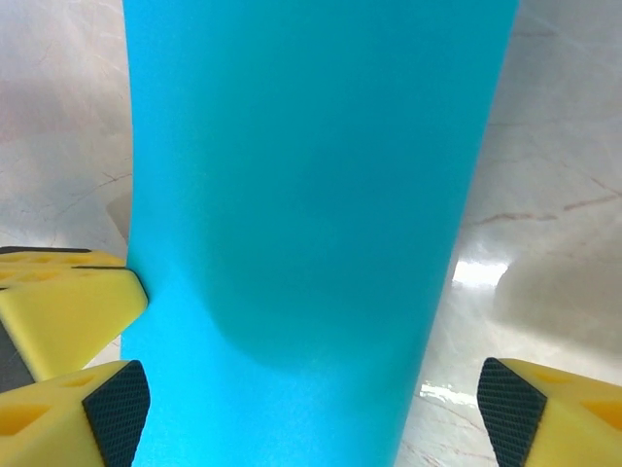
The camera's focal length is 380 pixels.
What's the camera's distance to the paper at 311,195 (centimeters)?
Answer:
About 10.8 cm.
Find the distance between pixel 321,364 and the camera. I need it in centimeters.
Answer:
About 12.6 cm.
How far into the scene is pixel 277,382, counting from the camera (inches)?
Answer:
About 5.4 in.
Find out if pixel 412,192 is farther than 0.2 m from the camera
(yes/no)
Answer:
No.
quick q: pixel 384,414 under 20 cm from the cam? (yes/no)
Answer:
Yes.
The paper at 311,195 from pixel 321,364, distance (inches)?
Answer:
About 2.2 in.
